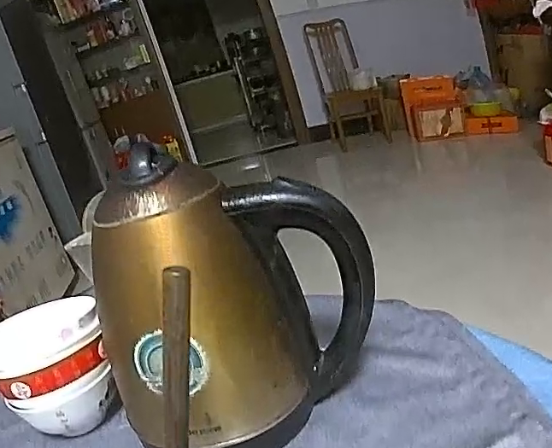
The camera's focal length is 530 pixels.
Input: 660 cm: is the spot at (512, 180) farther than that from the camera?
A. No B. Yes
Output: A
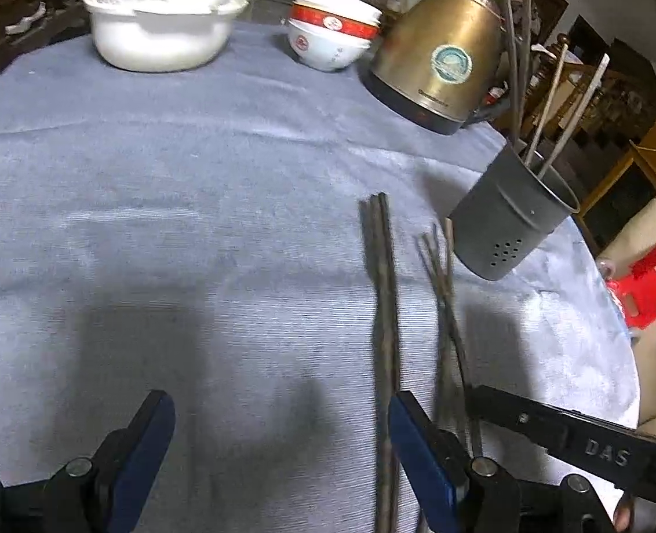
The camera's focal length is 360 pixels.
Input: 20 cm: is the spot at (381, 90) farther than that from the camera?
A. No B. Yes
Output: B
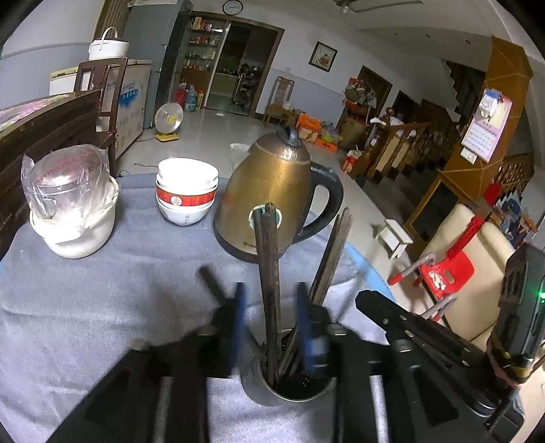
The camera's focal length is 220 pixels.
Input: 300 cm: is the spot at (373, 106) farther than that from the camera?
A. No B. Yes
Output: B
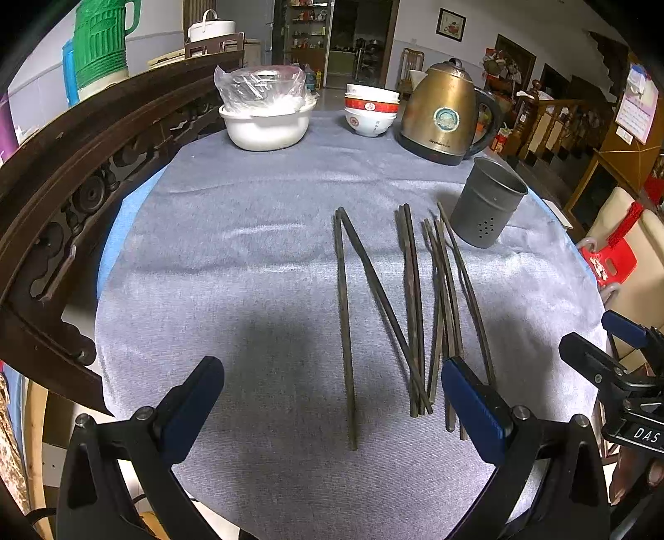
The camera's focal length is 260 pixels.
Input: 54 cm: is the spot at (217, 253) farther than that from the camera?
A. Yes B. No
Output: B
